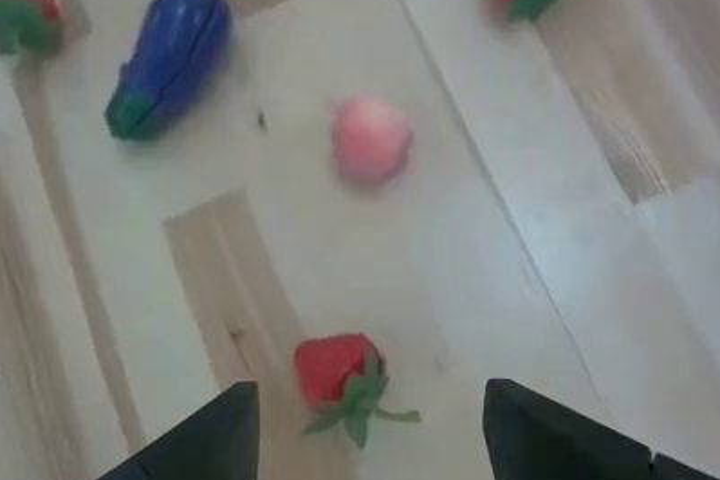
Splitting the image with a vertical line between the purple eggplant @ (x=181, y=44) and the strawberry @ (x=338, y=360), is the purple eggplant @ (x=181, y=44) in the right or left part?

left

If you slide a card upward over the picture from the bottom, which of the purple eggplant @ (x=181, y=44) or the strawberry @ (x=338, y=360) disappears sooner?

the strawberry

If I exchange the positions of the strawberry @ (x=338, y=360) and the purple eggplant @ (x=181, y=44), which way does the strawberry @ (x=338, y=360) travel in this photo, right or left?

left

